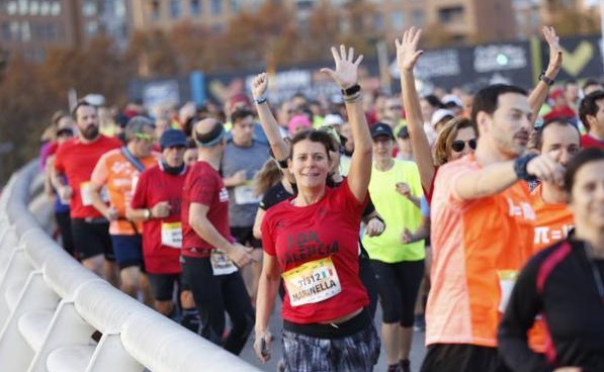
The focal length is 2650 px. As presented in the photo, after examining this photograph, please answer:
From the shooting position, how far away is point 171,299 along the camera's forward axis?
2117cm

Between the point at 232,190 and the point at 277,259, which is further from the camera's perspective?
the point at 232,190

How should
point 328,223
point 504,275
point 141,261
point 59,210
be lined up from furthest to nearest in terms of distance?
point 59,210, point 141,261, point 328,223, point 504,275

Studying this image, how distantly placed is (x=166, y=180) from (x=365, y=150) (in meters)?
8.68

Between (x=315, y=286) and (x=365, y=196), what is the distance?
0.50 m

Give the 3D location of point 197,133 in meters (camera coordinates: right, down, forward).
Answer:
(-0.73, -0.37, 18.58)

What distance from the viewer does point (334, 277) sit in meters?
12.8

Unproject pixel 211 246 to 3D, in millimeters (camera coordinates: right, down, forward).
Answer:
(-623, 417, 18332)

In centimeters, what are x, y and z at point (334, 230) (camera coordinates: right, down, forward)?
(16, 22, 1274)

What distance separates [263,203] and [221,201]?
1.40 feet

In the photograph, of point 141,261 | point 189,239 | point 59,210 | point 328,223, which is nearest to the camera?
point 328,223

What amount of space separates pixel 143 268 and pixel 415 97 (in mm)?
11976

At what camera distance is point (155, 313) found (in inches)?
412

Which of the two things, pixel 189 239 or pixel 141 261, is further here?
pixel 141 261

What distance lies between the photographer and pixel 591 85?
1159 inches

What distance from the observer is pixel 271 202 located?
17.9 meters

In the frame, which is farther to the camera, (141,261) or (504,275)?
(141,261)

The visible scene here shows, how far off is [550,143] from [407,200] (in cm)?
820

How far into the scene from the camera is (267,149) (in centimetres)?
2444

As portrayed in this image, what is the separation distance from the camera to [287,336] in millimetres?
13180

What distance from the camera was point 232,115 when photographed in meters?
24.3

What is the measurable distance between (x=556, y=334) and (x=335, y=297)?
4.73 m

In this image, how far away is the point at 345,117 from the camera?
3359cm
